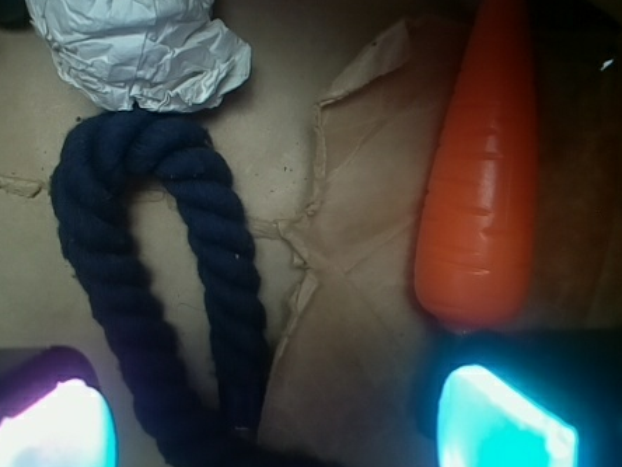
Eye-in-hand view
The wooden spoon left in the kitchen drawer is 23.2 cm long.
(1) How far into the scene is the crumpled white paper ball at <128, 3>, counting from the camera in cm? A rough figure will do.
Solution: 9
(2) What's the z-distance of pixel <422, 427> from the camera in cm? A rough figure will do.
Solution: 15
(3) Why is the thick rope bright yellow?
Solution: It isn't yellow; it's dark navy blue.
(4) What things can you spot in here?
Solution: A thick dark rope, an orange toy carrot, crumpled white paper and two glowing gripper tips.
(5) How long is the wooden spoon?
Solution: 23.2 cm
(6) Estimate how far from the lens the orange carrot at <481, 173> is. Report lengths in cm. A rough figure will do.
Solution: 13
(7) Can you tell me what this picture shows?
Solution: It's a close view from above of a few assorted objects lying on a brown, creased, papery surface, with brightly lit gripper tips at the lower corners.
